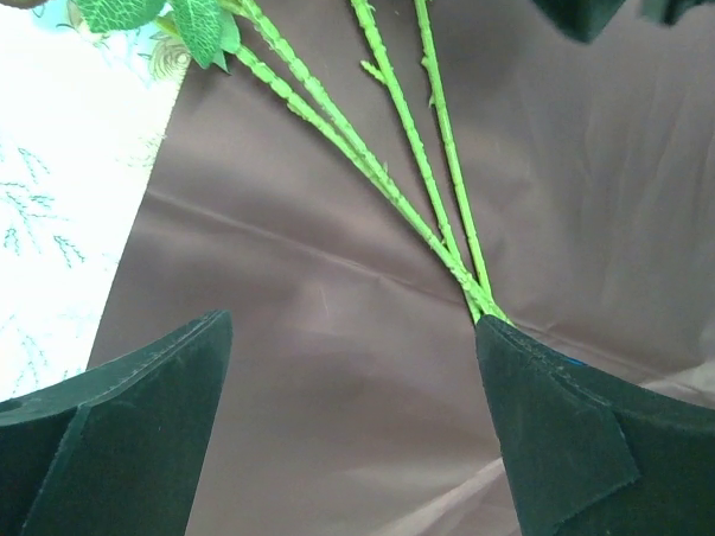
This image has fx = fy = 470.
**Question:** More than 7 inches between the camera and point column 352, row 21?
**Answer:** yep

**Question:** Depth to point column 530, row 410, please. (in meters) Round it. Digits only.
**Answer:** 0.10

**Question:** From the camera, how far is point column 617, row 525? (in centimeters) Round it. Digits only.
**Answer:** 7

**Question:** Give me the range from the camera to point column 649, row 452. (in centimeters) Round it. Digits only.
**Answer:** 6

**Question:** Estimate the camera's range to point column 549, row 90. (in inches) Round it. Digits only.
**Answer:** 10

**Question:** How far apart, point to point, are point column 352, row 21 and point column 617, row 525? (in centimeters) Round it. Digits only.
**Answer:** 21

